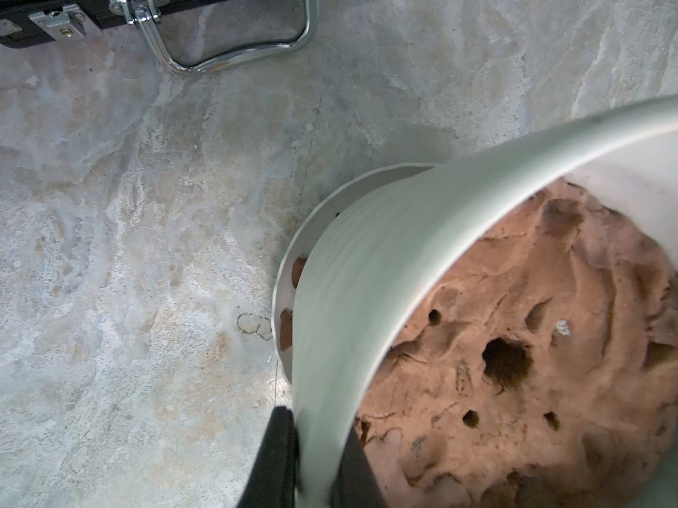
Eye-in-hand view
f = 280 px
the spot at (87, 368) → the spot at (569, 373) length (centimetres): 31
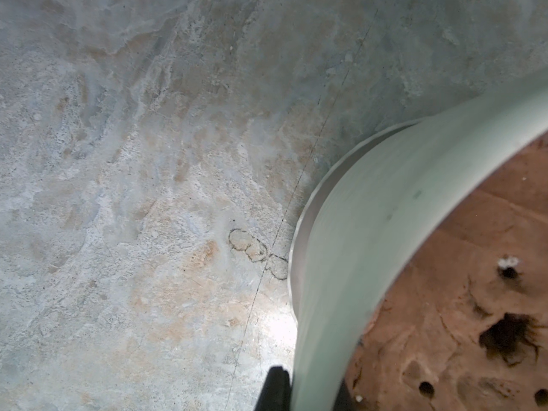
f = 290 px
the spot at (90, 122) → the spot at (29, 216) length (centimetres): 9
